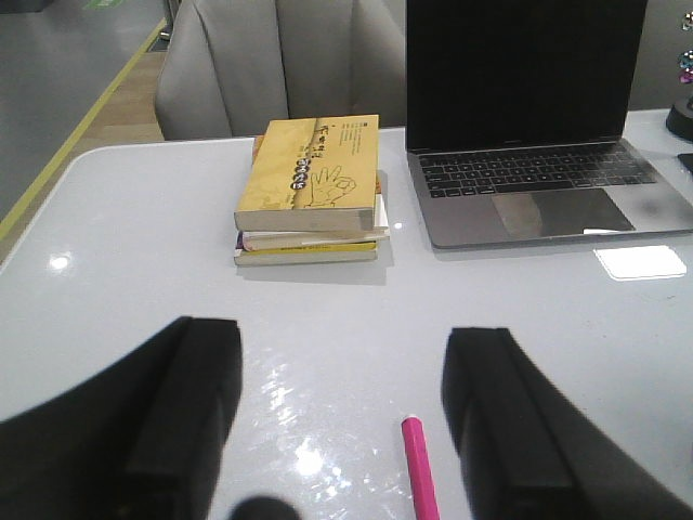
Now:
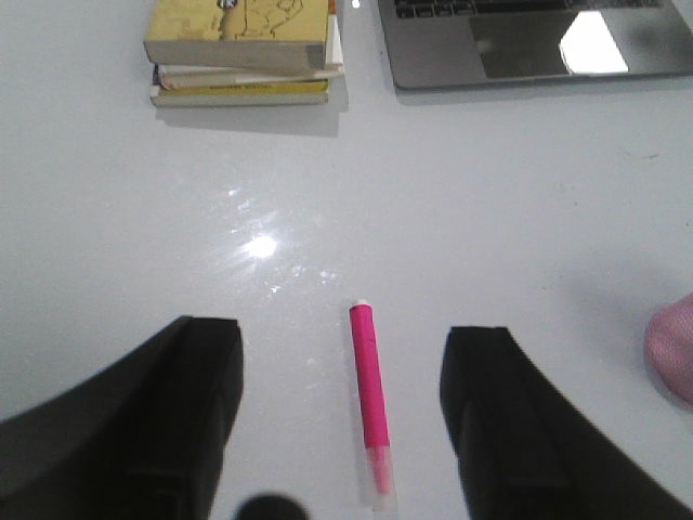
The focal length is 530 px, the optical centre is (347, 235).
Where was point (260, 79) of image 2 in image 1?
[321, 241]
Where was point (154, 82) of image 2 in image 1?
[237, 247]
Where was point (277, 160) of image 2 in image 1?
[335, 303]
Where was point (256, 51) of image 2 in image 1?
[319, 218]
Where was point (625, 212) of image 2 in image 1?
[654, 343]
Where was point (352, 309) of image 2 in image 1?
[403, 422]
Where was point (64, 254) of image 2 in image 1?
hidden
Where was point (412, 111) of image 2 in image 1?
[448, 264]
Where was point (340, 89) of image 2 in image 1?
[386, 249]
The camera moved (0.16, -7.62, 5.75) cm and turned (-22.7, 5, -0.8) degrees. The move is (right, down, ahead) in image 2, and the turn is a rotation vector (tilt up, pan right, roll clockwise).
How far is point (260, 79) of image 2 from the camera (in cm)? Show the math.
Match in image 1: (321, 241)
Lens distortion: small
With the camera's turn undone = (321, 241) rotated by (22.7, -5, 0.8) degrees = (271, 18)
Parallax in y = 18 - 79 = -61 px
Pixels from centre = 18 - 235 = -217 px
Depth = (focal length · move down - pixels from centre · move ahead) / parallax = (530 · (-7.62) - (-217) · 5.75) / (-61) = (-4038.6 - (-1247.75)) / (-61) = -2790.85 / (-61) = 45.8 cm
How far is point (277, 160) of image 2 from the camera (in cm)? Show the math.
Match in image 1: (335, 303)
Lens distortion: small
With the camera's turn undone = (335, 303) rotated by (22.7, -5, 0.8) degrees = (287, 88)
Parallax in y = 88 - 160 = -72 px
Pixels from centre = 88 - 235 = -147 px
Depth = (focal length · move down - pixels from centre · move ahead) / parallax = (530 · (-7.62) - (-147) · 5.75) / (-72) = (-4038.6 - (-845.25)) / (-72) = -3193.35 / (-72) = 44.4 cm
